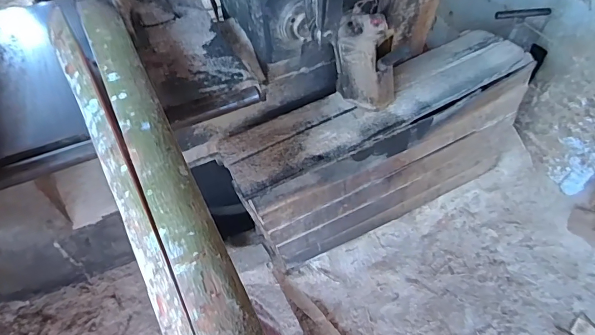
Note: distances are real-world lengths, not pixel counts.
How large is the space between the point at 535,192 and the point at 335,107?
3.673 ft

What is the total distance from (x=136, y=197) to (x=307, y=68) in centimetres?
84.8

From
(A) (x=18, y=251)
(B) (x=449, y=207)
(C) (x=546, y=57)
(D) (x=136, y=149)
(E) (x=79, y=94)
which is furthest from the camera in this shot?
(B) (x=449, y=207)

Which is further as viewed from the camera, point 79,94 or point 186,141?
point 186,141

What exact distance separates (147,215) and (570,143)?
1.696 metres

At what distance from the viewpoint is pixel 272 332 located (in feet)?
4.783

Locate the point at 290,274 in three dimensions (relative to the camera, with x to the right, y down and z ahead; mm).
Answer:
(-29, 466, 1676)

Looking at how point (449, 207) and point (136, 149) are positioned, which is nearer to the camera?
point (136, 149)

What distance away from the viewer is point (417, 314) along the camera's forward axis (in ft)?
5.348

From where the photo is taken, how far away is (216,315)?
22.48 inches

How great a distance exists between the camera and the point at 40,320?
1.428 meters

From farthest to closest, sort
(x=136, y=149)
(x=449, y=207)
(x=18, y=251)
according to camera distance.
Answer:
1. (x=449, y=207)
2. (x=18, y=251)
3. (x=136, y=149)

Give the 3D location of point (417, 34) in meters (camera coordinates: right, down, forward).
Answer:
(0.431, -0.471, 1.422)

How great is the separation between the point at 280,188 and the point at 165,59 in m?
0.504

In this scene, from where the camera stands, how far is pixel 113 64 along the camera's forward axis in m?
0.931

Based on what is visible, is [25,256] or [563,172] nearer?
[25,256]

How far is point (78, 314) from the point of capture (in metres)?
1.461

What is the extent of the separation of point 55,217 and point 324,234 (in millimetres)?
934

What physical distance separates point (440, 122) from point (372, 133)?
0.849 ft

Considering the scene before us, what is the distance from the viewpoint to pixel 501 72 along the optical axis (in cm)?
135.1

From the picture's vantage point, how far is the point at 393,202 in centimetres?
162.4

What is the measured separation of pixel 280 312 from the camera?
151.2 cm

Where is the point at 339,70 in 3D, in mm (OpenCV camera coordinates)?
(140, -318, 1319)
